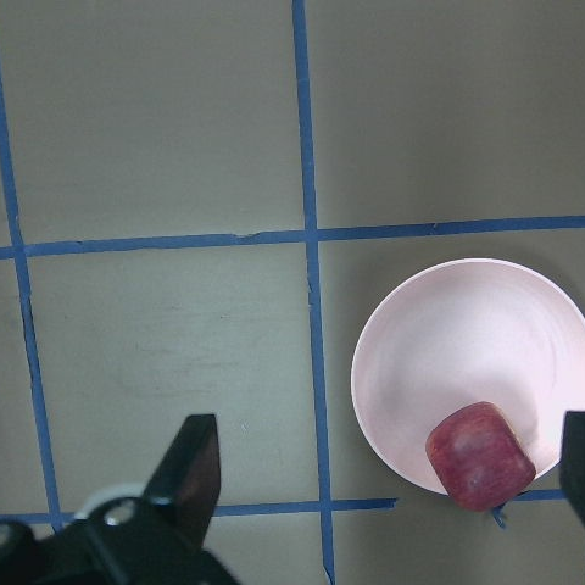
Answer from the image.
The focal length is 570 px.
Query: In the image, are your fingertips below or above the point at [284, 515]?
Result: above
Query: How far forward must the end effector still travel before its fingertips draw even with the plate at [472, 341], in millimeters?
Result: 309mm
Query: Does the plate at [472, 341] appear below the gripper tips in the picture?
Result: no
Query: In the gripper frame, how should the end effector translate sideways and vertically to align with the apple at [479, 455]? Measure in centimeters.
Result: right: 8.0cm, down: 13.4cm
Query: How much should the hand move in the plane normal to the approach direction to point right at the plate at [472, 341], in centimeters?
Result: right: 8.5cm, down: 6.8cm
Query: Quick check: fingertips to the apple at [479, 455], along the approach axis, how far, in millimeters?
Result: 240mm
